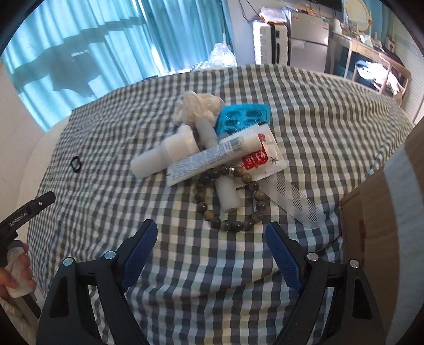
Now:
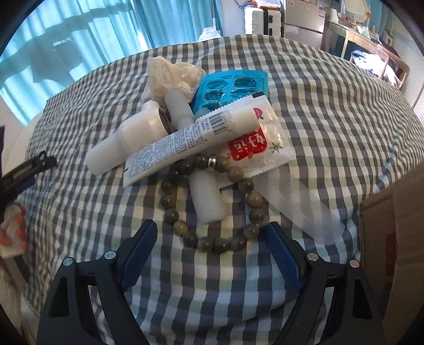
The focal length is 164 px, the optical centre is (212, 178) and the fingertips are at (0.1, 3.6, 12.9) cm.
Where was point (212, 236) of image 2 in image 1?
[230, 221]
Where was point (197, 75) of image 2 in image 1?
[218, 106]
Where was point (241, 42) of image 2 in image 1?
[250, 72]
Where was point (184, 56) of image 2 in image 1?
[204, 83]
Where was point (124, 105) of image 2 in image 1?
[157, 124]
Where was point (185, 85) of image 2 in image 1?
[209, 113]
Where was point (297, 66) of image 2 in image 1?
[296, 93]
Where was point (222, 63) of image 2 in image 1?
[236, 92]
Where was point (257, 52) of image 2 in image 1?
[263, 81]
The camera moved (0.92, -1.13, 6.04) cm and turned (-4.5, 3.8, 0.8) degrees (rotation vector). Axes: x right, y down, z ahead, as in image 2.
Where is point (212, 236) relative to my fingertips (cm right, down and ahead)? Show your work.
In image 1: (230, 221)
Lens distortion: small
With the camera's turn undone = (230, 221) rotated by (4.5, -3.8, -0.8) degrees = (219, 207)
Disparity in y = 207 - 236 = -29 px
Pixels from centre = 207 - 178 = 29 px
Depth = (focal length × move down - pixels from centre × move ahead) / disparity = (164 × (-1.13) - 29 × 6.04) / (-29) = (-185.32 - 175.16) / (-29) = -360.48 / (-29) = 12.4 cm
Right of the camera ≈ 0.0 cm
Down from the camera ≈ 4.6 cm
Offset = (right, down, depth) - fingertips = (0.0, 4.6, 12.4) - (0.1, 3.6, 12.9) = (-0.1, 1.0, -0.5) cm
Is that point where the fingertips would close? yes
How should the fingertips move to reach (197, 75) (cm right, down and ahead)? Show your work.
In image 1: (218, 106)
Lens distortion: too large to triangulate
Estimated depth ≈ 15.2 cm
Right of the camera ≈ -1.6 cm
Down from the camera ≈ -11.1 cm
Offset = (right, down, depth) - fingertips = (-1.6, -11.1, 15.2) - (0.1, 3.6, 12.9) = (-1.7, -14.7, 2.3) cm
Is that point where the fingertips would close? no
